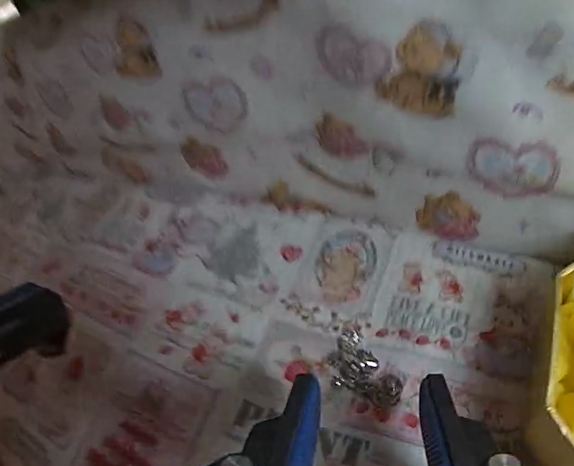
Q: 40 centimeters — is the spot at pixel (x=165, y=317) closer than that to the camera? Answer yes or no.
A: Yes
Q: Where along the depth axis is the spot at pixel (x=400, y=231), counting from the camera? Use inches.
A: 8 inches
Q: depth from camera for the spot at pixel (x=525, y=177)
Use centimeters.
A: 14 centimeters
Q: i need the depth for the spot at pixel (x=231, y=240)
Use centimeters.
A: 21 centimeters
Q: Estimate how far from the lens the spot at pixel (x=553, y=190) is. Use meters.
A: 0.14 meters
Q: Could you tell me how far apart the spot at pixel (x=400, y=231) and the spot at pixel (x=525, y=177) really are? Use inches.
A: 3 inches
